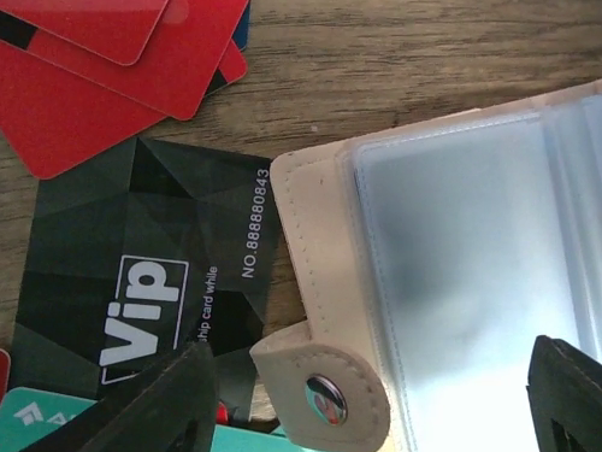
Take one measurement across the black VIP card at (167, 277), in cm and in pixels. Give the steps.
Physical size ≈ 5.3 cm
Opposite edges: (28, 254), (265, 293)
Size in the image = √((265 − 28)² + (293 − 254)²) = 240 px
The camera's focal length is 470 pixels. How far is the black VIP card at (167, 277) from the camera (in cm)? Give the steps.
Distance from the camera = focal length × physical size ÷ size in the image = 470 × 5.3 ÷ 240 = 10.4 cm
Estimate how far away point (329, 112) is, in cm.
12.3
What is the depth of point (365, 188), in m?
0.118
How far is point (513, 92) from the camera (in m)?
0.139
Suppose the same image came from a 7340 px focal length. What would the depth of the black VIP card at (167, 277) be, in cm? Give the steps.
Distance from the camera = focal length × physical size ÷ size in the image = 7340 × 5.3 ÷ 240 = 162.1 cm
